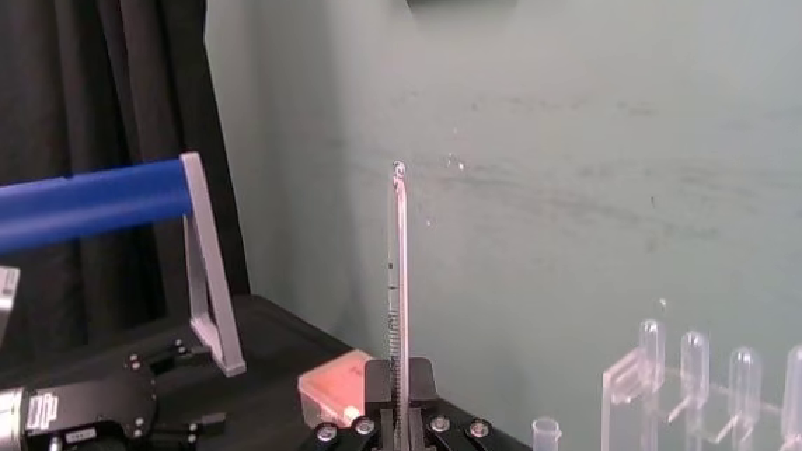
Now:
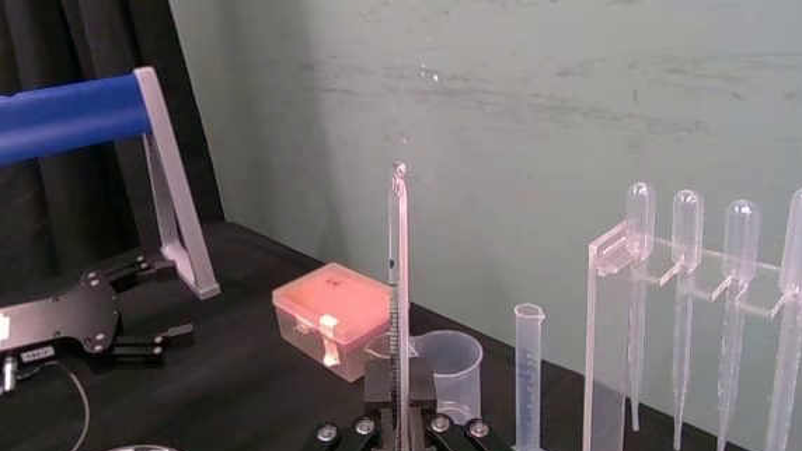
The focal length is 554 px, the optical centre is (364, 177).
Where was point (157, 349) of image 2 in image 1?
[191, 437]
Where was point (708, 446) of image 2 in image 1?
out of view
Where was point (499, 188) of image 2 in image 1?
[520, 277]
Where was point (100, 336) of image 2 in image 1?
[139, 421]
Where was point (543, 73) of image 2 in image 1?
[564, 171]
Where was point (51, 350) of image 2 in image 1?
[93, 432]
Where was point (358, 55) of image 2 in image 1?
[387, 139]
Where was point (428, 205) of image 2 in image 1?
[449, 287]
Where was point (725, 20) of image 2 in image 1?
[738, 138]
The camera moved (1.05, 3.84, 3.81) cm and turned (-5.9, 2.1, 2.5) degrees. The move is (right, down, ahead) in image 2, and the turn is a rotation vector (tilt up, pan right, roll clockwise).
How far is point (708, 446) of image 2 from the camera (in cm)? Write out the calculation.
Match in image 1: out of view, so can't triangulate
Depth by eye ≈ 38.5 cm
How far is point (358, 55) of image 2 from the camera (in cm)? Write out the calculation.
Match in image 1: (387, 139)
Lens distortion: small
Corrected for the turn = (387, 139) rotated by (5.9, -2.1, -2.5) degrees = (364, 81)
Parallax in y = 81 - 55 = 26 px
Pixels from centre = 81 - 177 = -96 px
Depth = (focal length × move down - pixels from centre × move ahead) / parallax = (554 × 3.84 - (-96) × 3.81) / 26 = (2127.36 - (-365.76)) / 26 = 2493.12 / 26 = 95.9 cm
